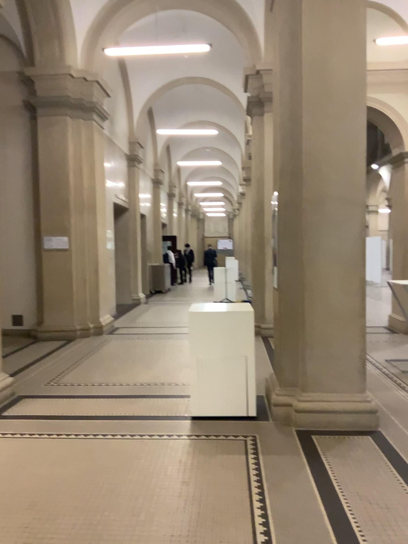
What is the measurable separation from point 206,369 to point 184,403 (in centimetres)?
52

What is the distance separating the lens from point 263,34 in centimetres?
415

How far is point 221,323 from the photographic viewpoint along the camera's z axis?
13.3ft

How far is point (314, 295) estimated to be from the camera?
156 inches

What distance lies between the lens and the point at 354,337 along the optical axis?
3.98 metres

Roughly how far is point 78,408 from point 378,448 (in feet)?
8.73

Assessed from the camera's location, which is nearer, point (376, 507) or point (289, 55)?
point (376, 507)

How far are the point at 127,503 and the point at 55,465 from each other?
762mm

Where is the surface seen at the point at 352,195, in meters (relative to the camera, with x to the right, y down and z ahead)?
(1.30, -0.61, 3.92)

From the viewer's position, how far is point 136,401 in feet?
14.6

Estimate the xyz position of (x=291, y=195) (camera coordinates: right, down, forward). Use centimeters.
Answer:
(77, -62, 396)

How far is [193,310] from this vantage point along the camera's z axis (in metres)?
4.22

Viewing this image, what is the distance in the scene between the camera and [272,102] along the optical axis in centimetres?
414

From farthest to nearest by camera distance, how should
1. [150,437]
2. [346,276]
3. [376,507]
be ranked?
[346,276] > [150,437] > [376,507]

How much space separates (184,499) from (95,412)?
5.51 ft

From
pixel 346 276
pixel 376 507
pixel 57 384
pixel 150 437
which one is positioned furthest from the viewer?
pixel 57 384

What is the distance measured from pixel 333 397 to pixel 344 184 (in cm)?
186

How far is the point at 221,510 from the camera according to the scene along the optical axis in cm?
263

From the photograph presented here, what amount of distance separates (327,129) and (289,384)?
89.4 inches

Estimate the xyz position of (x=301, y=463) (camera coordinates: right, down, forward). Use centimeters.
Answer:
(70, 140, 319)

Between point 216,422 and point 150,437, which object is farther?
point 216,422

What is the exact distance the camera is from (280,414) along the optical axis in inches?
158
